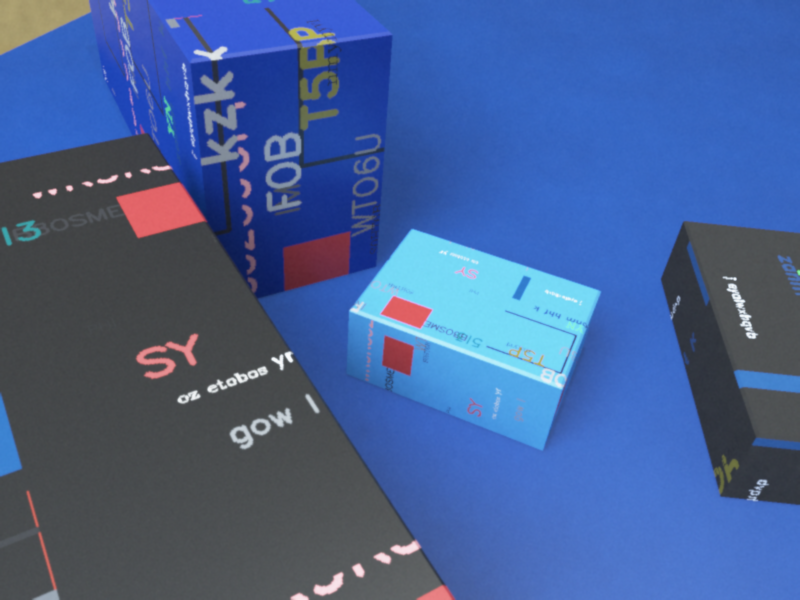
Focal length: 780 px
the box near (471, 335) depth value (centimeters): 22
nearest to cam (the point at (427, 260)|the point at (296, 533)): point at (296, 533)
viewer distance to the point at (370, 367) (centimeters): 24
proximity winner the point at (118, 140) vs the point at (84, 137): point at (118, 140)
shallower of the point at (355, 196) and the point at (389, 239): point at (355, 196)
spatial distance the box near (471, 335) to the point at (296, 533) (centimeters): 10
